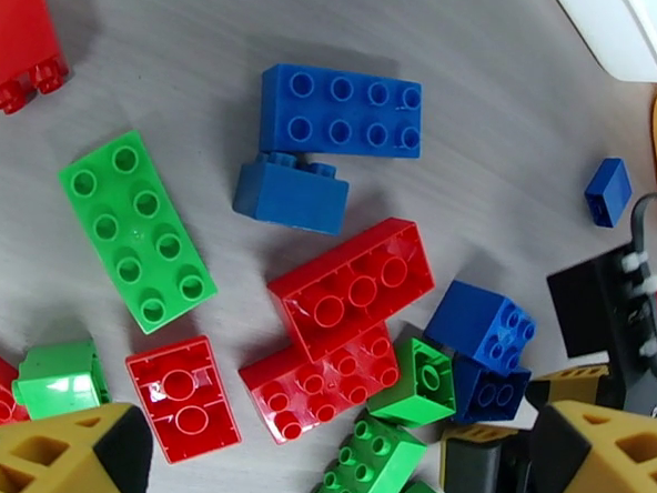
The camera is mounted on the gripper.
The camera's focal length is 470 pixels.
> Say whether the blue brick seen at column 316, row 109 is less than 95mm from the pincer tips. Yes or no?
no
